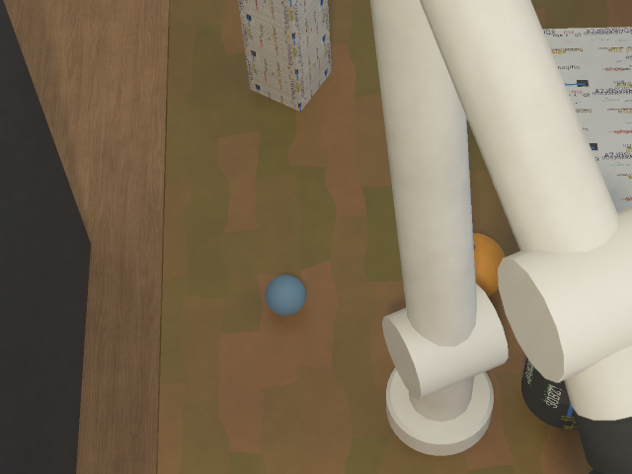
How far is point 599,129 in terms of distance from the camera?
143.1 cm

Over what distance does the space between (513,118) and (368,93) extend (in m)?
0.755

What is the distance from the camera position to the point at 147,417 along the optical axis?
2239 mm

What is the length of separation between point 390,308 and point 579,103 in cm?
35.3

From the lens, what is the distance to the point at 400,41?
858mm

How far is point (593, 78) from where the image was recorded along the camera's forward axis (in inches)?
57.99

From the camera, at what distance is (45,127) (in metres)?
2.119

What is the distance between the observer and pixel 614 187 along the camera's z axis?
138.6 cm

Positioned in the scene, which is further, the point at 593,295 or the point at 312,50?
the point at 312,50

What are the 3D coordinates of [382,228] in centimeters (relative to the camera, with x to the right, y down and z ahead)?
(7.3, -0.9, 137.0)

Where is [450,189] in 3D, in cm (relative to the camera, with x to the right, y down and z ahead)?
(10.3, -3.7, 95.9)

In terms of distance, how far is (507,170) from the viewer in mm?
738

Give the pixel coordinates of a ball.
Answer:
(285,295)

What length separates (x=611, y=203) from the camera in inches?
29.30

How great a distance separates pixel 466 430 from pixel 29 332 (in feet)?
3.042

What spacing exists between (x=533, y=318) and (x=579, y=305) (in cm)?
3.6

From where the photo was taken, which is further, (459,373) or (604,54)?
(604,54)
